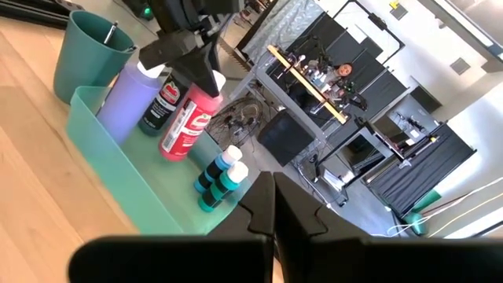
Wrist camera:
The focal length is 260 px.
**Question:** pos of the pink-red bottle relative to cam, x right, y up, z backward, in mm
**Answer:** (-73, 44, -362)

